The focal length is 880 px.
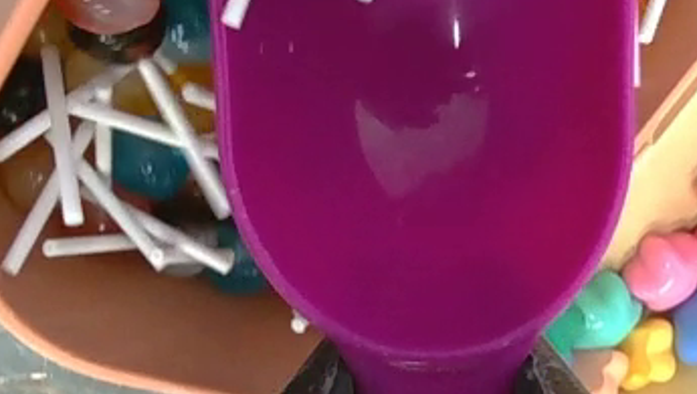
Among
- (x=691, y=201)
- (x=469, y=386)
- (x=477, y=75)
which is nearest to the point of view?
(x=469, y=386)

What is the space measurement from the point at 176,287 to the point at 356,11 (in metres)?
0.063

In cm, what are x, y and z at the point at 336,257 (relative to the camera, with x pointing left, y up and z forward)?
(0.1, -0.9, 13.2)

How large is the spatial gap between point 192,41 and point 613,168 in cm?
6.9

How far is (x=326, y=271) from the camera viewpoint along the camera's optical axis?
130 mm

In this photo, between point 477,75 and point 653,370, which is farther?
point 653,370

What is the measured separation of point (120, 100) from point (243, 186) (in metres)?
0.030

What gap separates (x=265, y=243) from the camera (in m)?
0.129

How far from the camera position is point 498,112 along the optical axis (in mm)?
142

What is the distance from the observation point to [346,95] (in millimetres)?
144

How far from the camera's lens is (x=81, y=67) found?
142 mm

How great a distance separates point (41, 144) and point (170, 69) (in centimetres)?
2.4

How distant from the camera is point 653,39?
15.9 centimetres

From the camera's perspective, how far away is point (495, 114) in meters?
0.142

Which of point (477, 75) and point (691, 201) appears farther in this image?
point (691, 201)

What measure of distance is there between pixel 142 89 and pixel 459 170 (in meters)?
0.053

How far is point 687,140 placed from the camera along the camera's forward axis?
0.215 metres

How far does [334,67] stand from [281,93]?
1.1cm

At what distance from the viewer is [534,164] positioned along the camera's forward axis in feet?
0.449

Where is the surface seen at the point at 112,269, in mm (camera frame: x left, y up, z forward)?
(41, -13, 160)

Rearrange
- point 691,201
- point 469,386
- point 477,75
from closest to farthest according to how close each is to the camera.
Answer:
point 469,386 < point 477,75 < point 691,201

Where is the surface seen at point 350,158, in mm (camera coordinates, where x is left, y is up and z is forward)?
(-1, 6, 142)

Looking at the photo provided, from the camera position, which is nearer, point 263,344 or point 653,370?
point 263,344
